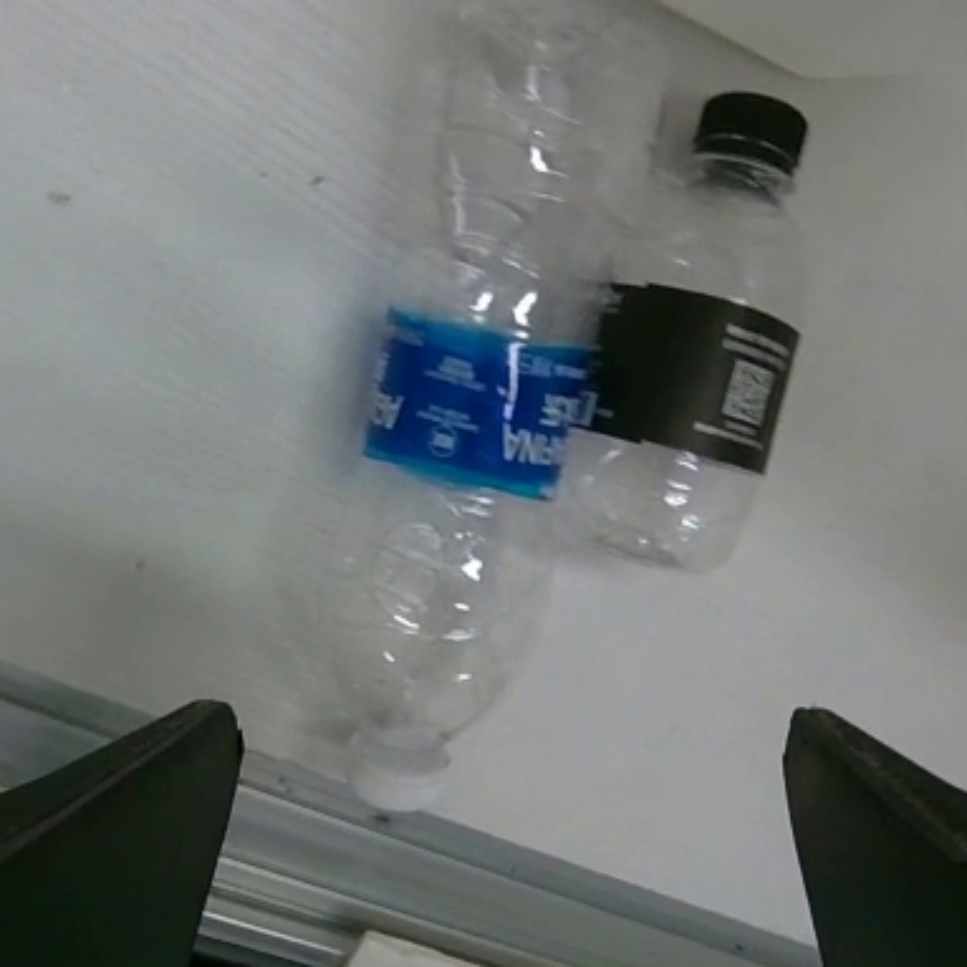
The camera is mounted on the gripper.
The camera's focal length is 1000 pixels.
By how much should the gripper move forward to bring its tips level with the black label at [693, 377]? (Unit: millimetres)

140 mm

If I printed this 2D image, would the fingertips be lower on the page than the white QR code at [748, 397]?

yes

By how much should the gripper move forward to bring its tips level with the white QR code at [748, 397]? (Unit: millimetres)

140 mm

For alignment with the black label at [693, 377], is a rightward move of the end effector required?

yes

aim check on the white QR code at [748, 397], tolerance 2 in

no

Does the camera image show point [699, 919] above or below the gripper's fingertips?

below

